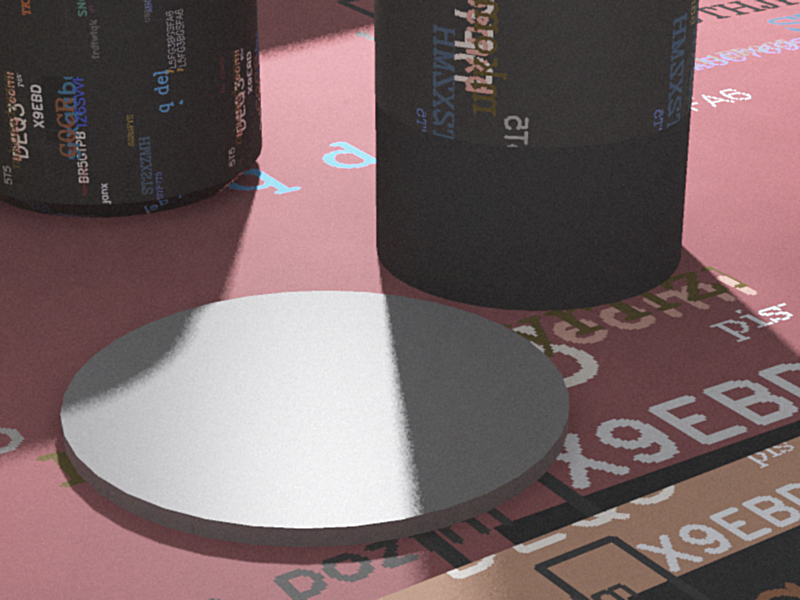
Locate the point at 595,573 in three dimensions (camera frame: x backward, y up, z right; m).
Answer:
(-0.211, -0.032, 0.023)

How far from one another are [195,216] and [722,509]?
267mm

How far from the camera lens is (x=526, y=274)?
412 millimetres

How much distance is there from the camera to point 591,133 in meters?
0.399

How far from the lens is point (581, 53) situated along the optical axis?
1.283 ft

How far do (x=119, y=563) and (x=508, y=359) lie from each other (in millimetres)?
103

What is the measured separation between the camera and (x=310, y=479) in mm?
338

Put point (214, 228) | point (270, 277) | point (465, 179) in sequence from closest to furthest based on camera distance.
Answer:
point (465, 179)
point (270, 277)
point (214, 228)

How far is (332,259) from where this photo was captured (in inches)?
17.46

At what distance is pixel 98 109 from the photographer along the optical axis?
1.477 feet

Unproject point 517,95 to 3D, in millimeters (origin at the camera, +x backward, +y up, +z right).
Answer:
(-395, 45, 26)

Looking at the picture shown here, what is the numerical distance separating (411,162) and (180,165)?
76 mm

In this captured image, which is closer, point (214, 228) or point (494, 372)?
point (494, 372)

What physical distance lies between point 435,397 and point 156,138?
0.421 feet

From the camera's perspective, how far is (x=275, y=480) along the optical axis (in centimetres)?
33.8

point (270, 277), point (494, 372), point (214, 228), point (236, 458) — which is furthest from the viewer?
point (214, 228)

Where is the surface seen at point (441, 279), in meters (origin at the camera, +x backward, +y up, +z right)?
(-0.421, 0.005, 0.010)

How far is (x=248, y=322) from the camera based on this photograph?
401mm

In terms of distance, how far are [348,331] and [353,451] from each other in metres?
0.054

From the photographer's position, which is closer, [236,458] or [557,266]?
[236,458]

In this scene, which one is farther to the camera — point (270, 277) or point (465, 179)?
point (270, 277)

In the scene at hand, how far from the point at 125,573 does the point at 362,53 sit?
317 millimetres

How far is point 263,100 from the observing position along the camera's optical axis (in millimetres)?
557
